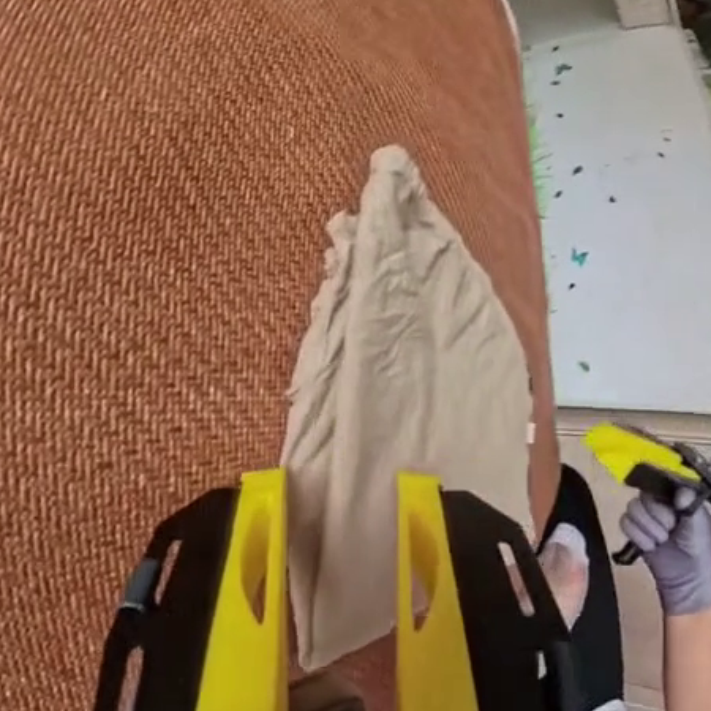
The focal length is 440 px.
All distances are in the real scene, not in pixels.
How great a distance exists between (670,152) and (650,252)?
2.351ft

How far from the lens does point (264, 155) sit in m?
0.377

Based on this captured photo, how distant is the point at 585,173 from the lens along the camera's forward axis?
8.805 feet

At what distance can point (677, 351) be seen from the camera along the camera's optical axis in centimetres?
223.7

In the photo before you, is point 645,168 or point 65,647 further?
point 645,168

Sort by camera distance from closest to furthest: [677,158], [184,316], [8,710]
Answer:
[8,710] → [184,316] → [677,158]

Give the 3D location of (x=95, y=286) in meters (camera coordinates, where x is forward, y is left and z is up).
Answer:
(0.252, 0.158, 0.050)

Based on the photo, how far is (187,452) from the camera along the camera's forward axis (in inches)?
11.43

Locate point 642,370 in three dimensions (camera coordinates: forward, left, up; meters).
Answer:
(2.347, -1.683, 0.003)

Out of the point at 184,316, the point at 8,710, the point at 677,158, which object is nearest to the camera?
the point at 8,710

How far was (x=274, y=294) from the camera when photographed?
370 mm

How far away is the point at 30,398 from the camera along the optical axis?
214 mm

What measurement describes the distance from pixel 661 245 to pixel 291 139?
2.767 metres

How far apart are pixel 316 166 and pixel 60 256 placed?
0.262 m

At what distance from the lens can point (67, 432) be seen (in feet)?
0.750

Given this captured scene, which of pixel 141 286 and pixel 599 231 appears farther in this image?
pixel 599 231

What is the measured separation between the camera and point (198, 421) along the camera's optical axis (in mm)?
301

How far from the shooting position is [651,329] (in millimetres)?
2347

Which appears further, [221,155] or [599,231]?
[599,231]

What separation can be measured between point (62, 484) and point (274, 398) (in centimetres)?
17.8

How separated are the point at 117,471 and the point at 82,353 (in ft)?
0.252

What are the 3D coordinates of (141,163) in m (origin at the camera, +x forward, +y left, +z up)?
(0.281, 0.143, 0.140)

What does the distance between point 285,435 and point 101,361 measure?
0.162 meters
